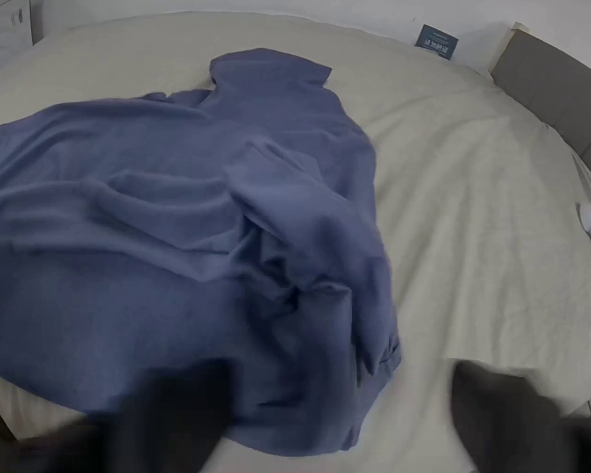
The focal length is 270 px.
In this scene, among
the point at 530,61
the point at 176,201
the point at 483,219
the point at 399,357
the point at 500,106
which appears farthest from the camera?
the point at 530,61

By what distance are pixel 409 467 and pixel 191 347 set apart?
149mm

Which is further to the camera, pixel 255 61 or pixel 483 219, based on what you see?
pixel 255 61

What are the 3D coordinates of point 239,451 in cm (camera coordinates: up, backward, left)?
(-11.7, -11.4, 3.7)

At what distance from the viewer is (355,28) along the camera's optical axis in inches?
29.80

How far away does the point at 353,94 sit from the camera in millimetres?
337

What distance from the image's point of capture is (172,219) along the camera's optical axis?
0.556ft

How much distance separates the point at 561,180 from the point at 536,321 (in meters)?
0.413

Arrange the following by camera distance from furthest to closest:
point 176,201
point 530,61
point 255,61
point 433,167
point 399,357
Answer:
point 530,61 > point 255,61 > point 433,167 > point 176,201 > point 399,357

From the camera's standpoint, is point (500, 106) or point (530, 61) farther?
point (530, 61)

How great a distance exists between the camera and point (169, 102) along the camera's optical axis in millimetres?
252

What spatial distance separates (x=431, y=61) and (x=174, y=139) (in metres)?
0.816

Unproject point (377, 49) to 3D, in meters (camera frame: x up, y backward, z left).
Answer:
(0.498, -0.565, -0.193)

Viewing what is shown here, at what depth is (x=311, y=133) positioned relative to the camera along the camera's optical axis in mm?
249

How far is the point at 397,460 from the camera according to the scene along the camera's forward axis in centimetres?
11.1

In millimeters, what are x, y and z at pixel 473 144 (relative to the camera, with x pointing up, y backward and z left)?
(143, -321, -260)

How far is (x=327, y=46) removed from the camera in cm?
48.5

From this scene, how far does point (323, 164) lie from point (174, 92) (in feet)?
0.705

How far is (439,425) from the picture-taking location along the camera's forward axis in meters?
0.123

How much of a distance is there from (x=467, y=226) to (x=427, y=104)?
26.2cm

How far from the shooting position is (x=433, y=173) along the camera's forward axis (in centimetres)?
25.9

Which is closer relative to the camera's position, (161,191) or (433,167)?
(161,191)

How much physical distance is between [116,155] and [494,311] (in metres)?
0.363
